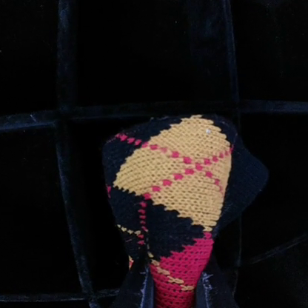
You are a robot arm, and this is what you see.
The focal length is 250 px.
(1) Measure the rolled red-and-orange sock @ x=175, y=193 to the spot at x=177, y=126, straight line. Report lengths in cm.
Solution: 2.0
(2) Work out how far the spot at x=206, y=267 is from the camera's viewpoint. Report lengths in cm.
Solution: 7.1
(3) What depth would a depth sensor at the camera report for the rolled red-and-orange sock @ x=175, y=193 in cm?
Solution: 7.0
